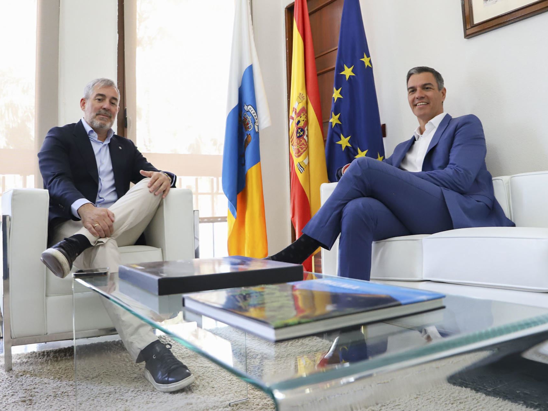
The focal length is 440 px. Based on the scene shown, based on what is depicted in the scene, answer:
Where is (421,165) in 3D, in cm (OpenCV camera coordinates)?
(77, -21, 229)

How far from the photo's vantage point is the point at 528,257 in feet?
4.43

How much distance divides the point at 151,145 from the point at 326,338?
3160mm

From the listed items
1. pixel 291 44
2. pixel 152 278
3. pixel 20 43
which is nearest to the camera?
pixel 152 278

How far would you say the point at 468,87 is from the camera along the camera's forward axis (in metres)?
2.51

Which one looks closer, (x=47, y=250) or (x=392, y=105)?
(x=47, y=250)

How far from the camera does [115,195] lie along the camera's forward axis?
7.60 ft

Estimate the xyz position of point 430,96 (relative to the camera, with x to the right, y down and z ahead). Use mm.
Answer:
(848, -591, 2382)

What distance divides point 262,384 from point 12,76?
337 centimetres

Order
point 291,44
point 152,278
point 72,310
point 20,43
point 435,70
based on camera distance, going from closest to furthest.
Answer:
point 152,278, point 72,310, point 435,70, point 20,43, point 291,44

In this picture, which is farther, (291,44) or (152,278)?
(291,44)

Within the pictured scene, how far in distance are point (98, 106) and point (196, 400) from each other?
6.02 ft

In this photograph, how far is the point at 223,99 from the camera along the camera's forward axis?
3725mm

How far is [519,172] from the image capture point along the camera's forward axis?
2.27m

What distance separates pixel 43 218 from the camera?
176 cm

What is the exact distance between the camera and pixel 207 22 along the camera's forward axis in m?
3.72

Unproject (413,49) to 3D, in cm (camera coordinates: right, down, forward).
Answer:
(89, -99, 281)

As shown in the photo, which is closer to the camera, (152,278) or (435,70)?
(152,278)

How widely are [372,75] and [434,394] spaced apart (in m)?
2.59

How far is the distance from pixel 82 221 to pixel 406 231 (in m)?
1.38

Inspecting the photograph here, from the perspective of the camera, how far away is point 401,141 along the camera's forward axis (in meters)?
2.91

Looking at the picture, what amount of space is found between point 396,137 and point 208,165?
59.7 inches

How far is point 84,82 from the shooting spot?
3167 mm
